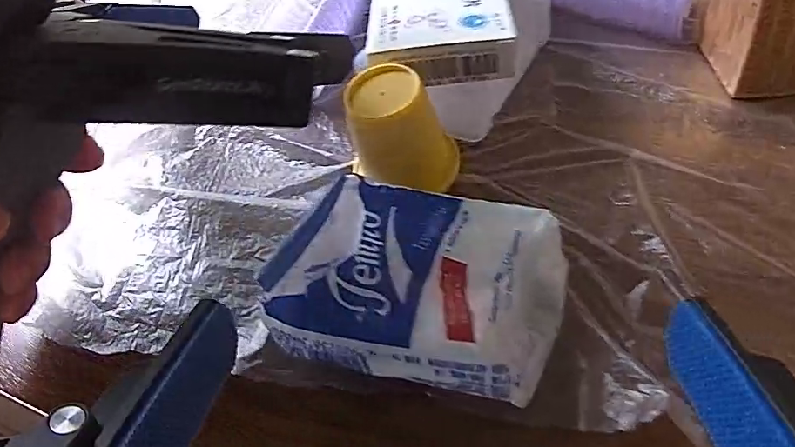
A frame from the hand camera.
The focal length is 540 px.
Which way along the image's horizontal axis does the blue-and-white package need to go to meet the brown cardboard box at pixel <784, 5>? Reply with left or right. right
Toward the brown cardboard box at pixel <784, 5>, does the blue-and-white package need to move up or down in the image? up
